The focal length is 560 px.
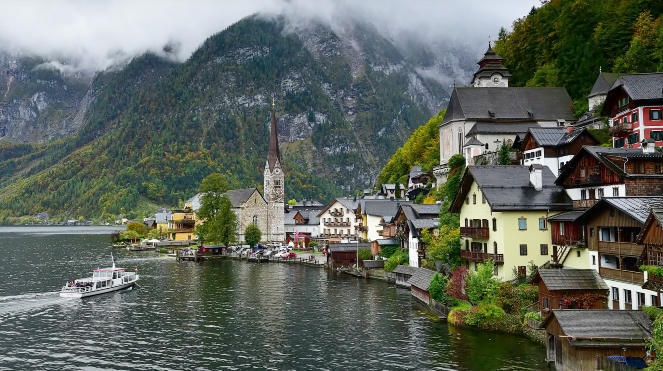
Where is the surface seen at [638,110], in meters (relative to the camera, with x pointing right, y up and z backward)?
(31.19, 7.66, -57.31)

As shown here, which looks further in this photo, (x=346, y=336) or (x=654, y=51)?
(x=654, y=51)

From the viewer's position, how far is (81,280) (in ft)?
218

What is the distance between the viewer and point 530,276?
150 ft

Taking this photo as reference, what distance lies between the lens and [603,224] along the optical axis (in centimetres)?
3822

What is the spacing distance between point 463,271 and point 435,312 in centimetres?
435

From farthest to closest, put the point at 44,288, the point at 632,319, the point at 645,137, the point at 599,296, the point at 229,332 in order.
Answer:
1. the point at 44,288
2. the point at 645,137
3. the point at 229,332
4. the point at 599,296
5. the point at 632,319

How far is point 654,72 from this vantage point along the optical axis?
62375 mm

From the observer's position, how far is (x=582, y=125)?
71.4 m

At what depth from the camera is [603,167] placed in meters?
42.2

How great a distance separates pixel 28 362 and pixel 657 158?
4552cm

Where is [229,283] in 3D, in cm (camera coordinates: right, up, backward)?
(-1342, -1289, -7431)

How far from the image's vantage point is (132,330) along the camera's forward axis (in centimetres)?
4647

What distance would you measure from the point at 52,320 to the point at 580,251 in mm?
44930

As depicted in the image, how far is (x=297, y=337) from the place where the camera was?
1695 inches

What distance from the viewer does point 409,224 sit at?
71.5 metres

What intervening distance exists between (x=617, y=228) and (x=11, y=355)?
41.8 meters

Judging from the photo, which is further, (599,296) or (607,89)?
(607,89)

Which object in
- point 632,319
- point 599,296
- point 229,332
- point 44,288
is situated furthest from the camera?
point 44,288

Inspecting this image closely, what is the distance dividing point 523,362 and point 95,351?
94.9ft

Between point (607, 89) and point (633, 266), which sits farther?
point (607, 89)

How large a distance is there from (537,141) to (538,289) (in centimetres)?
2263

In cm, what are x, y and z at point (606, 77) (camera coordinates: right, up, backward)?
(3761, 1476, -7694)
